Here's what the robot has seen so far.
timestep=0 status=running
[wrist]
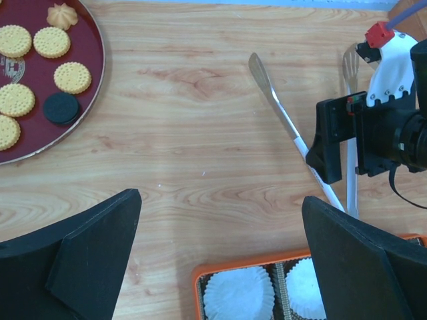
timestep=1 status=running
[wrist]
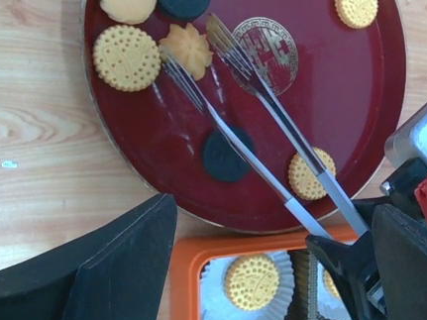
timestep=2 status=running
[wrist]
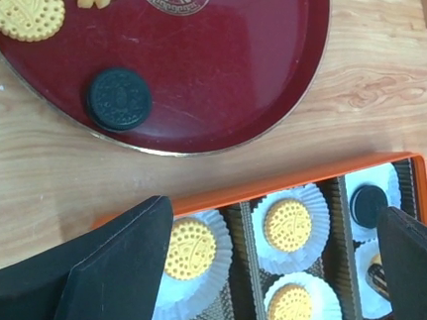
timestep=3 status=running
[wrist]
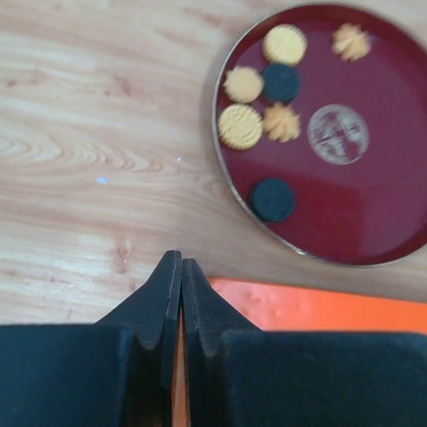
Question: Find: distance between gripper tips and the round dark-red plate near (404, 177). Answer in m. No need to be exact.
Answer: 0.39 meters

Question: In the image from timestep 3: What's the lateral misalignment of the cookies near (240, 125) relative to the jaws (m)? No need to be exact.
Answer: Right: 0.06 meters

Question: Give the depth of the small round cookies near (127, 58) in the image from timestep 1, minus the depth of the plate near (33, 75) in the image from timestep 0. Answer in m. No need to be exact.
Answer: -0.10 meters

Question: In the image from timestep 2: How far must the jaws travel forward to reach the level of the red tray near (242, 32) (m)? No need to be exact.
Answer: 0.25 meters

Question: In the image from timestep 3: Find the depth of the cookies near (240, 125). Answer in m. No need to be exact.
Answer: 0.41 meters

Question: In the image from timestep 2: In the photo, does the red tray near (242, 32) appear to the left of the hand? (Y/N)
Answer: Y

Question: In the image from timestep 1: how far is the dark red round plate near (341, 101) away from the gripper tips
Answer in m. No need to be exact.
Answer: 0.29 meters

